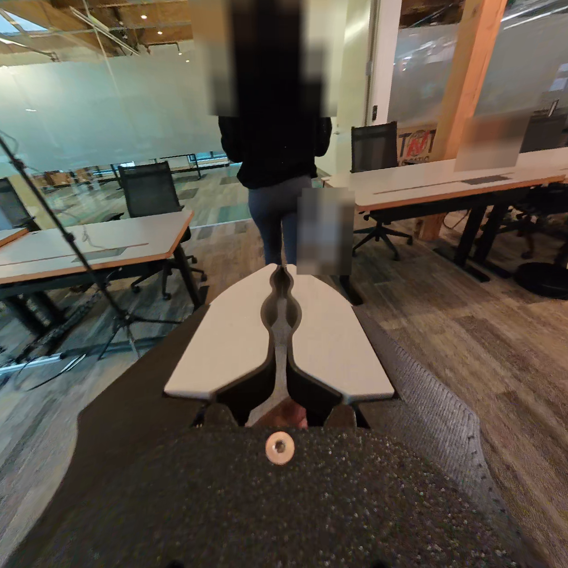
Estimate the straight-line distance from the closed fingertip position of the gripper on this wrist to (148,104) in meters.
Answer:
3.558

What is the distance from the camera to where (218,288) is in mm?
2158

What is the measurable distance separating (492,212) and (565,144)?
1081 mm

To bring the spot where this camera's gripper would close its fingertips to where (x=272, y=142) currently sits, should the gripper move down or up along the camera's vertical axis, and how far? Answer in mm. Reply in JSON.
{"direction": "up", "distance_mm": 625}

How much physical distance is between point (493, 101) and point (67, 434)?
5504 millimetres

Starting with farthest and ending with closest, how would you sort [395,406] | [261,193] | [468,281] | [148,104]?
[148,104], [468,281], [261,193], [395,406]

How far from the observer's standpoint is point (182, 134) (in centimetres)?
287.0

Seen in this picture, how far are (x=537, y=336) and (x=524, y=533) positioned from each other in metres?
1.082

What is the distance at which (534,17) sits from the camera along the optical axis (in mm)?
2853

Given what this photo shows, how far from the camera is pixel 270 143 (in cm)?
106.7

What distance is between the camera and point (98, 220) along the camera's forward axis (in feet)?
10.769

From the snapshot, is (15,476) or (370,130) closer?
(15,476)

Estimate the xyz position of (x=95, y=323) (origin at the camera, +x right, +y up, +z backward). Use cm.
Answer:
(-150.6, -31.9, -190.9)

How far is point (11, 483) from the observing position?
1.058 meters

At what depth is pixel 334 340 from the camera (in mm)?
80

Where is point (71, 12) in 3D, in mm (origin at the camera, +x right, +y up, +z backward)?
(-1995, 2544, -2236)

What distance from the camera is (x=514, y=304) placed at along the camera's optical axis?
1660 millimetres

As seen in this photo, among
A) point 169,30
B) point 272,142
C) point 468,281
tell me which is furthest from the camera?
point 169,30

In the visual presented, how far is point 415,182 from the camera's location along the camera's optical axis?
151.1cm

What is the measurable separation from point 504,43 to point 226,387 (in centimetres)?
495.4

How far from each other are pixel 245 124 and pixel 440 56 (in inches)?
131.61

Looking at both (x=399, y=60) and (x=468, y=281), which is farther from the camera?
(x=399, y=60)

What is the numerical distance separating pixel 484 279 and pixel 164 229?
240.0 cm

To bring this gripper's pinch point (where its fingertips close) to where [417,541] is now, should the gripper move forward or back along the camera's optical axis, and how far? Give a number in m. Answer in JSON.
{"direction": "back", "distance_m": 0.105}

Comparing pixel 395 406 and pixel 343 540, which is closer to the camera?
pixel 343 540

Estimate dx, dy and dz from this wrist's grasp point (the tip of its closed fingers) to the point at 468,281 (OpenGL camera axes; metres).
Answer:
(1.474, 0.008, -1.763)

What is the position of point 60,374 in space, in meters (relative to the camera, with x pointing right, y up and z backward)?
(-1.431, -0.583, -1.528)
